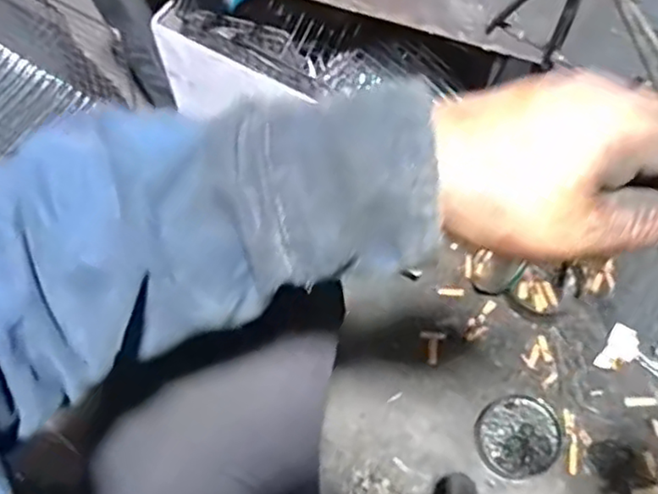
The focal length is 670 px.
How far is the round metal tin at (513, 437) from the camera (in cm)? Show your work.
Endpoints: (474, 437), (563, 438)
Physical size: about 10.7 cm
Size in pixels = sqrt((563 - 474)^2 + (438 - 437)^2) = 89 px
Depth = focal length * physical size / size in pixels = 670 * 10.7 / 89 = 80.6 cm
